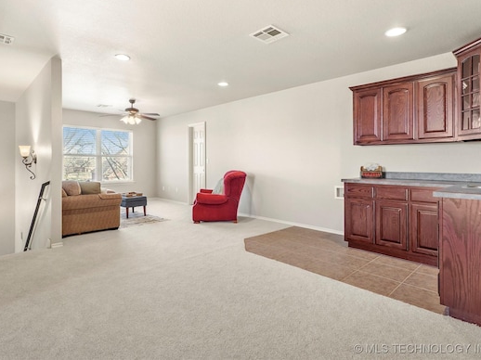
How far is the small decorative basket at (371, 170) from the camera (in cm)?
413.3
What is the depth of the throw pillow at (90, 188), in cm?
488.7
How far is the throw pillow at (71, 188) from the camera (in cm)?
464.8
